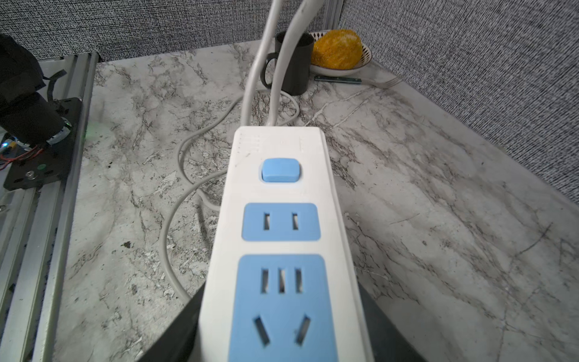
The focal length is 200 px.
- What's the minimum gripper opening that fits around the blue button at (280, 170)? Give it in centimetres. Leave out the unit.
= 1.3
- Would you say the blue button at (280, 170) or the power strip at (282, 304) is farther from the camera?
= blue button
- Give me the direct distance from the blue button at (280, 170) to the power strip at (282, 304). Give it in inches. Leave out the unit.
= 2.3
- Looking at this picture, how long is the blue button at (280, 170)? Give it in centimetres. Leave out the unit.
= 2.0
